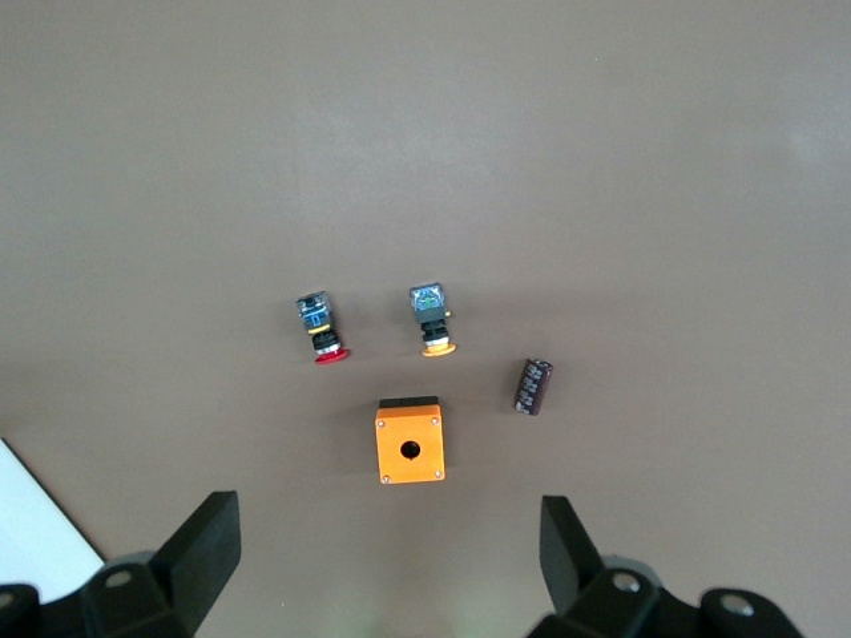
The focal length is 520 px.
### Say how far the tool tip is from the orange box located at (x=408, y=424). In centimeters, please. Answer in a sentence.
I estimate 40.0 cm.

